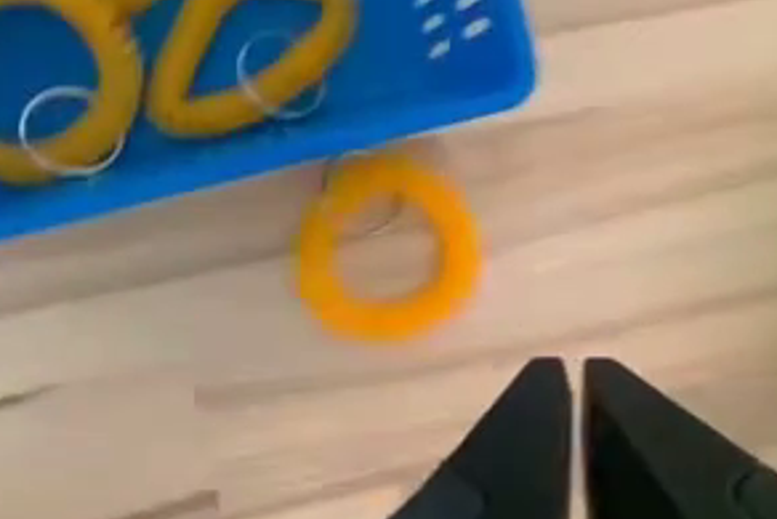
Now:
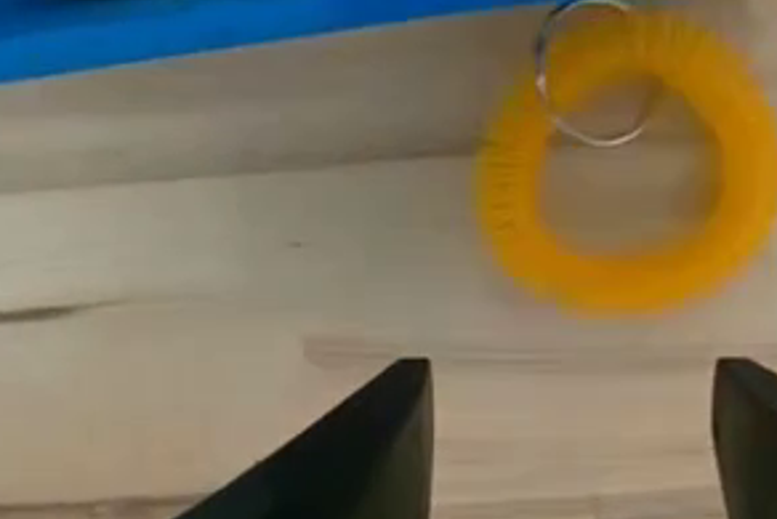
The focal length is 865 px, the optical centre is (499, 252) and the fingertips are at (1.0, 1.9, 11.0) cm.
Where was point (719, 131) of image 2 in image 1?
[437, 220]
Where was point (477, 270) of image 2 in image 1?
[301, 325]
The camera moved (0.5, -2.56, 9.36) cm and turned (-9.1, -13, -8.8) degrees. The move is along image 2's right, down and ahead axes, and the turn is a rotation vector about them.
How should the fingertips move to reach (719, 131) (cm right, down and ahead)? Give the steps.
Same point in image 1: (437, 220)
Lens distortion: small
Corrected for the turn = (437, 220) rotated by (9.1, 13, 8.8) degrees = (652, 85)
Disparity in x = 652 - 719 = -67 px
Pixels from centre = 652 - 499 = 153 px
Depth = (focal length * move right - pixels from centre * move ahead) / disparity = (865 * 0.5 - 153 * 9.36) / (-67) = (432.5 - 1432.08) / (-67) = -999.58 / (-67) = 14.9 cm
Right of the camera = (x - centre x) * depth / focal length = (719 - 499) * 14.9 / 865 = 3.8 cm
Down from the camera = (y - centre y) * depth / focal length = (131 - 252) * 14.9 / 865 = -2.1 cm
Offset = (right, down, depth) - fingertips = (3.8, -2.1, 14.9) - (1.0, 1.9, 11.0) = (2.8, -4.0, 3.9) cm
Between the fingers? no
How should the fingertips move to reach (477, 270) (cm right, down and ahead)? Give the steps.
Same point in image 1: (301, 325)
Lens distortion: small
Corrected for the turn = (301, 325) rotated by (9.1, 13, 8.8) degrees = (502, 172)
Disparity in y = 172 - 270 = -98 px
Pixels from centre = 172 - 252 = -80 px
Depth = (focal length * move down - pixels from centre * move ahead) / disparity = (865 * (-2.56) - (-80) * 9.36) / (-98) = (-2214.4 - (-748.8)) / (-98) = -1465.6 / (-98) = 15.0 cm
Right of the camera = (x - centre x) * depth / focal length = (477 - 499) * 15.0 / 865 = -0.4 cm
Down from the camera = (y - centre y) * depth / focal length = (270 - 252) * 15.0 / 865 = 0.3 cm
Offset = (right, down, depth) - fingertips = (-0.4, 0.3, 15.0) - (1.0, 1.9, 11.0) = (-1.4, -1.6, 4.0) cm
Between the fingers? no
